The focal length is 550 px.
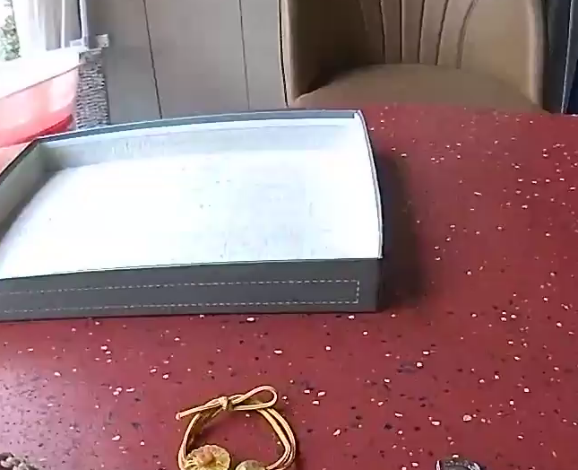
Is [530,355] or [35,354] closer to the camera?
[530,355]

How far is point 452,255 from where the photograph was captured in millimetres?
334

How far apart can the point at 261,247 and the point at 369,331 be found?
0.096m

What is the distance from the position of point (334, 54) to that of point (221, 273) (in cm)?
86.6

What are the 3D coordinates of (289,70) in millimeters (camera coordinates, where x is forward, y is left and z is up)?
(952, 1, 295)

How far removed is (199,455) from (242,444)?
0.022 metres

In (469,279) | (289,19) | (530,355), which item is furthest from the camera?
(289,19)

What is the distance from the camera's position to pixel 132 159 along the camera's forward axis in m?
0.472

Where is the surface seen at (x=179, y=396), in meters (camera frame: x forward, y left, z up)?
(0.250, 0.053, -0.075)

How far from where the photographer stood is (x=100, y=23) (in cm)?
157.8

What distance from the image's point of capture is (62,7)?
1487 millimetres

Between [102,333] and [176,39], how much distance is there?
1.523 metres

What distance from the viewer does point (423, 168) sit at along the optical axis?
0.436m

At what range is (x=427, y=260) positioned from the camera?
0.329m

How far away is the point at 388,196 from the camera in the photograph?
0.396 m

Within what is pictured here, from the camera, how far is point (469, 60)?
3.538ft

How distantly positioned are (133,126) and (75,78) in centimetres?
84.7

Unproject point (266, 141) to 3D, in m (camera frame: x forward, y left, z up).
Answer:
(0.460, 0.019, 0.079)

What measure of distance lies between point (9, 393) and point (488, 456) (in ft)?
0.792

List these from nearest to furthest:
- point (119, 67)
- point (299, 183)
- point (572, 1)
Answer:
point (299, 183) < point (572, 1) < point (119, 67)

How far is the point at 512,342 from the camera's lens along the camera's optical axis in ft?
0.880

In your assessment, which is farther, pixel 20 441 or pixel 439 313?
pixel 439 313

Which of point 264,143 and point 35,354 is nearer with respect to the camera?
point 35,354
